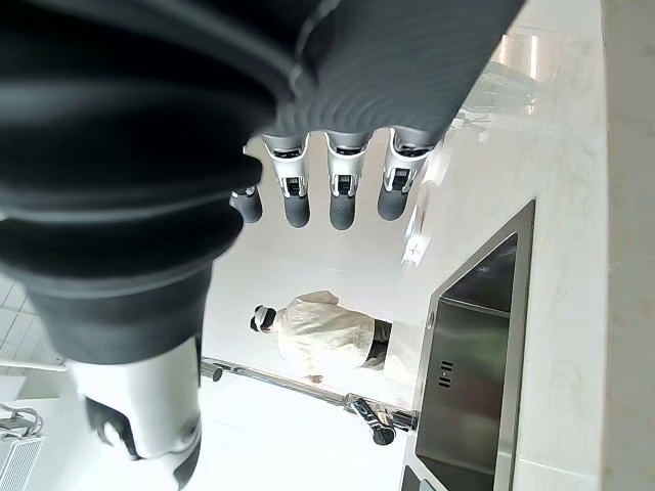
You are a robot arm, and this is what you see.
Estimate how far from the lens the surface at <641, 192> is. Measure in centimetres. It's roughly 20.7 centimetres from the lens.
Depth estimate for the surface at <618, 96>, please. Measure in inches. 9.0 inches or so.
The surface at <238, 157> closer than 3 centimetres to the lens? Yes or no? no
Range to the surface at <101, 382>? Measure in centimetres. 5.7 centimetres or so.
